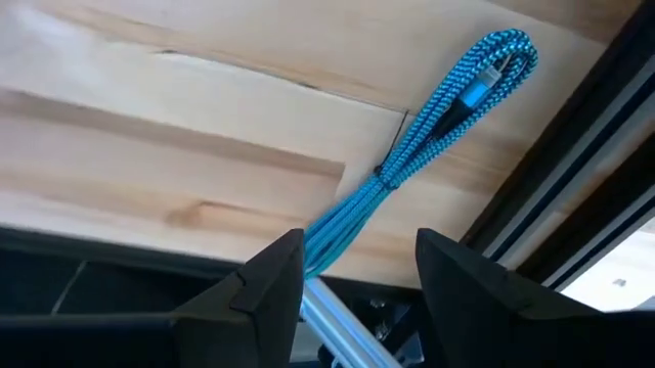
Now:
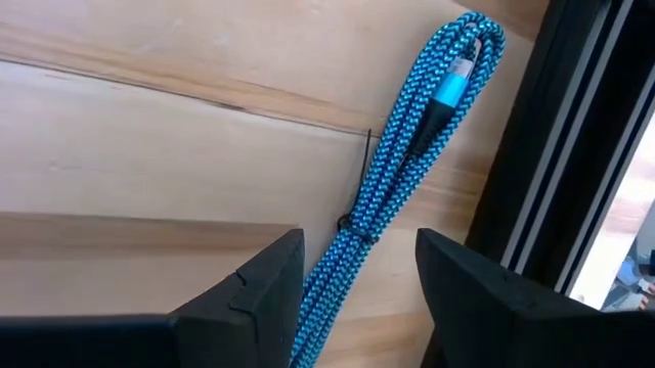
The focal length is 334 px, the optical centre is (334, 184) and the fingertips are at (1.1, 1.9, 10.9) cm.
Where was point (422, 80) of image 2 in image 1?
[454, 80]
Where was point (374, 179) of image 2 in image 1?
[401, 147]
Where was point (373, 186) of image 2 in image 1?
[399, 152]
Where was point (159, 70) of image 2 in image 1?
[266, 60]
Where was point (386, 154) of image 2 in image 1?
[413, 132]
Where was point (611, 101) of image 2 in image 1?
out of view
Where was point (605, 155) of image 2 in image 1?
out of view
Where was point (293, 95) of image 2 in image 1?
[355, 82]
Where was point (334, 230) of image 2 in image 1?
[370, 172]
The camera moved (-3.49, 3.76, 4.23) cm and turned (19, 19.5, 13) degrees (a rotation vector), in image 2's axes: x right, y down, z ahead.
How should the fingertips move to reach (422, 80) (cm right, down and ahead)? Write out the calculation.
Match in image 1: (454, 80)
Lens distortion: small
With the camera's turn undone = (454, 80) rotated by (-19, -19.5, -13) degrees = (321, 187)
Parallax in y = 187 - 80 = 107 px
Pixels from centre = 187 - 184 = 3 px
Depth = (focal length · move down - pixels from centre · move ahead) / parallax = (334 · 3.76 - 3 · 4.23) / 107 = (1255.84 - 12.69) / 107 = 1243.15 / 107 = 11.6 cm
Right of the camera = (x - centre x) · depth / focal length = (422 - 334) · 11.6 / 334 = 3.1 cm
Down from the camera = (y - centre y) · depth / focal length = (80 - 184) · 11.6 / 334 = -3.6 cm
Offset = (right, down, depth) - fingertips = (3.1, -3.6, 11.6) - (1.1, 1.9, 10.9) = (2.0, -5.5, 0.7) cm
Between the fingers? no
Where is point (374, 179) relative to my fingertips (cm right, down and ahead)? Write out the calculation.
Match in image 1: (401, 147)
Lens distortion: small
With the camera's turn undone = (401, 147) rotated by (-19, -19.5, -13) degrees = (289, 258)
Parallax in x = 289 - 374 = -85 px
Pixels from centre = 289 - 334 = -45 px
Depth = (focal length · move right - pixels from centre · move ahead) / parallax = (334 · (-3.49) - (-45) · 4.23) / (-85) = (-1165.66 - (-190.35)) / (-85) = -975.31 / (-85) = 11.5 cm
Right of the camera = (x - centre x) · depth / focal length = (374 - 334) · 11.5 / 334 = 1.4 cm
Down from the camera = (y - centre y) · depth / focal length = (179 - 184) · 11.5 / 334 = -0.2 cm
Offset = (right, down, depth) - fingertips = (1.4, -0.2, 11.5) - (1.1, 1.9, 10.9) = (0.3, -2.1, 0.6) cm
Between the fingers? maybe
